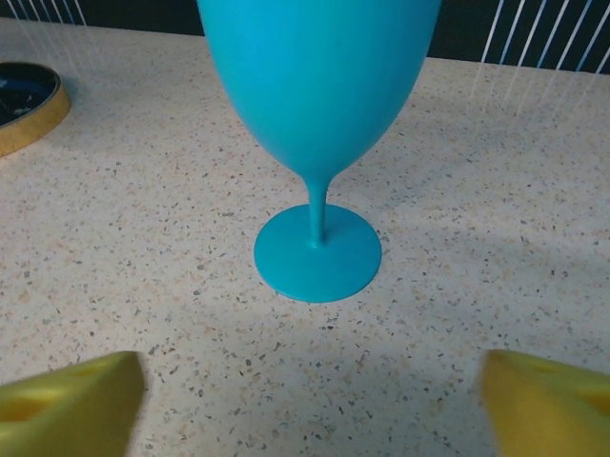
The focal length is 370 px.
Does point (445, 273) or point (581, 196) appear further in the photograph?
point (581, 196)

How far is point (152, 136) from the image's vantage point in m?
0.310

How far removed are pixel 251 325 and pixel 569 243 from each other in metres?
0.195

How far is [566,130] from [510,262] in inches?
6.60

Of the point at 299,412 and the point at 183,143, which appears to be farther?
the point at 183,143

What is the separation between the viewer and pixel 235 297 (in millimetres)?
201

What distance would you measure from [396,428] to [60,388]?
0.430 feet

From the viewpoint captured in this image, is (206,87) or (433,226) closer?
(433,226)

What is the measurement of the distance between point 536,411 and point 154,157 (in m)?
0.287

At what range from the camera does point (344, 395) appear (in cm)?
16.6

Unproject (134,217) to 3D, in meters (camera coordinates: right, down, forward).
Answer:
(-0.113, -0.010, 0.244)

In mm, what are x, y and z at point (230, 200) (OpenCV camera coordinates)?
(-52, -22, 254)

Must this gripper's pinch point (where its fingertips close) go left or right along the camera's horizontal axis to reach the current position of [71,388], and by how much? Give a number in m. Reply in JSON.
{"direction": "left", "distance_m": 0.047}

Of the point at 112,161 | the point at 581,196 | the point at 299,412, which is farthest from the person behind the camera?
the point at 112,161

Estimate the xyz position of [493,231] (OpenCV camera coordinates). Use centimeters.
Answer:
(11.6, 0.0, 23.1)

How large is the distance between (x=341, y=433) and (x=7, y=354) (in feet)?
0.541

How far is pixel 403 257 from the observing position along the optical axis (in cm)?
21.9

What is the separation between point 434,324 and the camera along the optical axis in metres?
0.189

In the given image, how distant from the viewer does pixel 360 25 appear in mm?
95

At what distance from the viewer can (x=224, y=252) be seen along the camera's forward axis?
0.731 feet

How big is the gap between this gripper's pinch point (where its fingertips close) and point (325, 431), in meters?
0.080

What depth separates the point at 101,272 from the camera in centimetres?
21.4

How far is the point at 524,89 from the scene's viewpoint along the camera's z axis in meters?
0.355

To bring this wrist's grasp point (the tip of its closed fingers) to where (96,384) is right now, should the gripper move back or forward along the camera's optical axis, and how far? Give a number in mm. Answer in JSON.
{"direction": "back", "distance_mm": 17}

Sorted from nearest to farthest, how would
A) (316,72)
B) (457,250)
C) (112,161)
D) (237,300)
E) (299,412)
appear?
1. (316,72)
2. (299,412)
3. (237,300)
4. (457,250)
5. (112,161)

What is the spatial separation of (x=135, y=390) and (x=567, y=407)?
0.093 metres

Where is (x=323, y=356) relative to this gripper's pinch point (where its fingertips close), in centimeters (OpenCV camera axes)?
(0.7, 2.5, 8.5)
